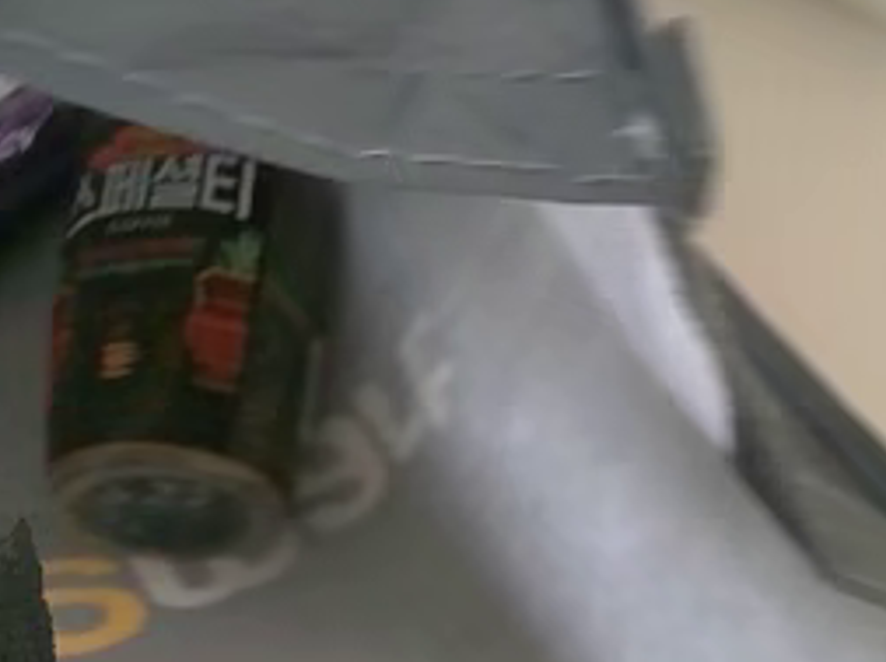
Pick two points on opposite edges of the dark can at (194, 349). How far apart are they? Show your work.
Actual size ≈ 6.8 cm
Edge pixels: (55, 321), (313, 373)
Size in the image = √((313 − 55)² + (373 − 321)²) = 263 px
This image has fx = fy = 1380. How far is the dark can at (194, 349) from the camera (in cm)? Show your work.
Distance = focal length × actual size / size in the image = 1380 × 6.8 / 263 = 35.7 cm
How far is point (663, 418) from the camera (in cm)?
36.1
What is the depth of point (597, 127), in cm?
14.1
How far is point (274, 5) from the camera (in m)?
0.143
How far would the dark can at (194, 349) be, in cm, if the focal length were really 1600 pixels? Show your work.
Distance = focal length × actual size / size in the image = 1600 × 6.8 / 263 = 41.4 cm
